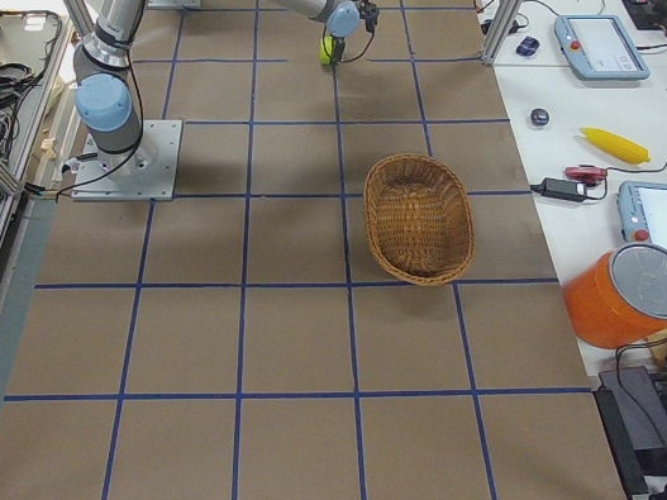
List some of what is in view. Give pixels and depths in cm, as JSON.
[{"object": "yellow toy corn", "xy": [625, 151], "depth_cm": 129.7}, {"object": "black power adapter", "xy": [558, 187], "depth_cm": 125.8}, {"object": "wicker basket", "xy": [419, 212], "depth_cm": 113.3}, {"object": "blue checkered pouch", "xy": [528, 46], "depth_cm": 152.5}, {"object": "orange cylinder container", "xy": [630, 293], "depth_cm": 91.1}, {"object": "red small tool", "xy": [586, 174], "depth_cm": 127.2}]
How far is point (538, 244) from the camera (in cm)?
111.2
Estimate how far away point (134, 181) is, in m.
1.186
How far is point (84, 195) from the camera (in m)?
1.177
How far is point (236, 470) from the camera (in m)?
0.881
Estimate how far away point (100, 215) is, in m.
1.153
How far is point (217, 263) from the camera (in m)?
1.088
